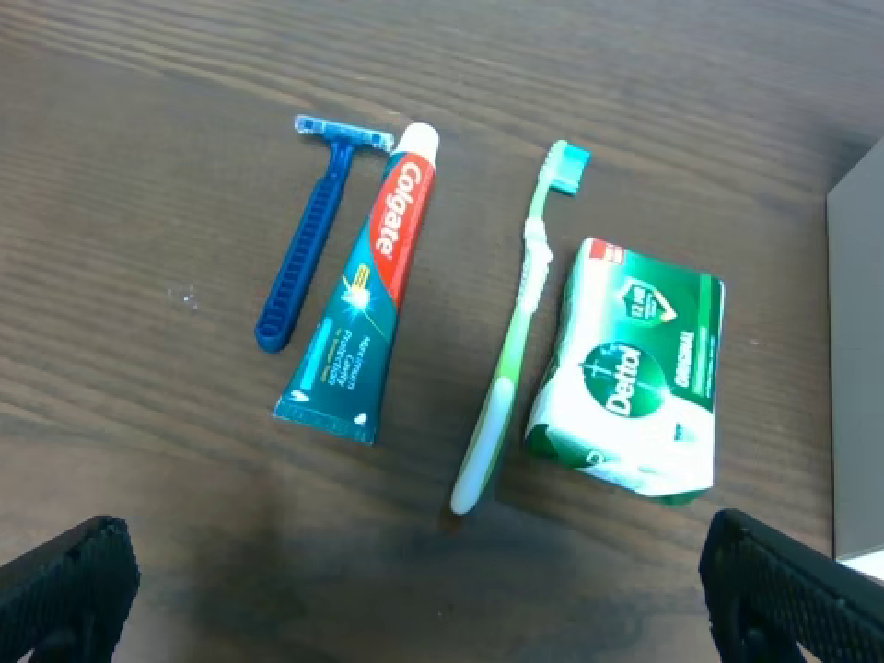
After rotating the picture half a turn, is the green soap pack on the left or right of the toothpaste tube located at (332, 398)? Left.
Along the camera's left-right direction, which way would the green soap pack have to move to get closer to the toothpaste tube: left or right? Left.
